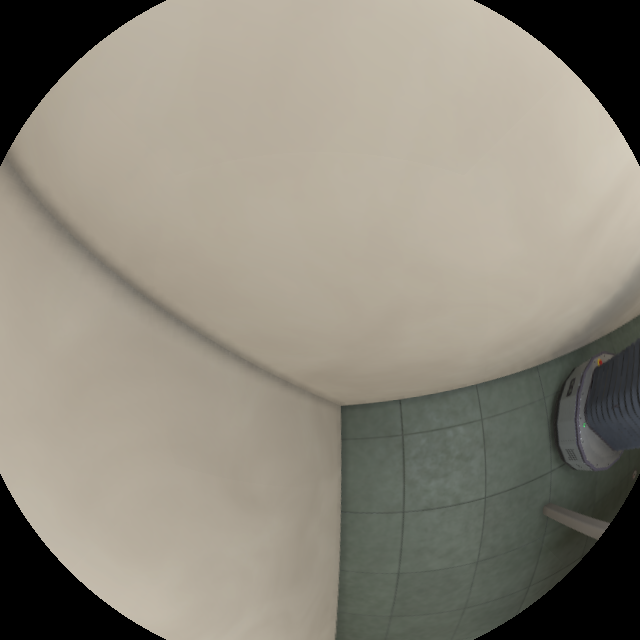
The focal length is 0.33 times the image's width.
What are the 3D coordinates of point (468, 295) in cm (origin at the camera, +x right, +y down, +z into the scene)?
(22.0, -3.6, 26.3)

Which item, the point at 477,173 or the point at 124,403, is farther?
the point at 124,403

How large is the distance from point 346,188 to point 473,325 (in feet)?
1.160

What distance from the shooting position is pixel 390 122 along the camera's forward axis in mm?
98

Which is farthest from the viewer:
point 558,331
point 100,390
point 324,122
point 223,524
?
point 558,331

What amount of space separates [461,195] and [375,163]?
0.086m

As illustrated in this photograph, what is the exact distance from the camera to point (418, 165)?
125 mm

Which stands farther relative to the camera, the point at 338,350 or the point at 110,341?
the point at 338,350

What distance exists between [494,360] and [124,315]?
37.27 inches

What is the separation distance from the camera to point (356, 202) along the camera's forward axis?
0.528ft

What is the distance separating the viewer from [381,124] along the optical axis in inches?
3.95

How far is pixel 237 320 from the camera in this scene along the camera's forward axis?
1.086ft

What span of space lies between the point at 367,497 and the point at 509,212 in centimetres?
119.0

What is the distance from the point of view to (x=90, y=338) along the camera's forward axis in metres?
0.167

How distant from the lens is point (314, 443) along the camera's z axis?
723 millimetres

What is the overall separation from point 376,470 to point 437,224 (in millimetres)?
1093

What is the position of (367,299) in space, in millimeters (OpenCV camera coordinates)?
(64, -27, 280)

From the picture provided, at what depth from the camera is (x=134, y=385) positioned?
0.223 meters

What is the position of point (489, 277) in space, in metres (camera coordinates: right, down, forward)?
(0.233, -0.058, 0.226)

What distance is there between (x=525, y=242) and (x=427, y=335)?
9.77 inches

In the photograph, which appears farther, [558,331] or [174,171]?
[558,331]

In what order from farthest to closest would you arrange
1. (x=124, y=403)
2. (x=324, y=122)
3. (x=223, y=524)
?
(x=223, y=524) > (x=124, y=403) > (x=324, y=122)

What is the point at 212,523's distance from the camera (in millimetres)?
241
